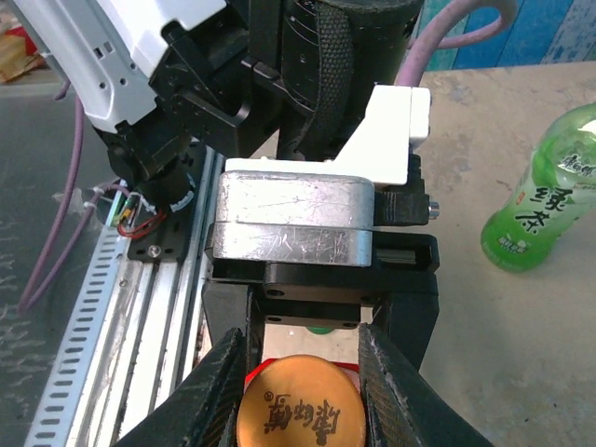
In OpenGL-style texture coordinates with v = 0 at the bottom of the image, which has the greater v, the orange cap at (301, 402) or the green bottle at (555, 191)?
the green bottle
Sweeping a sheet leftward across the whole view, which ends up covered last: the green bottle at (555, 191) or the metal block at (274, 216)?
the metal block
If both were identical tools, which would look smaller to this wrist camera, the metal block at (274, 216) or the green bottle at (555, 191)?
the green bottle
Suppose the image is mirrored top-to-bottom; is the green bottle at (555, 191) then positioned lower in it than the orange cap at (301, 402)?
yes
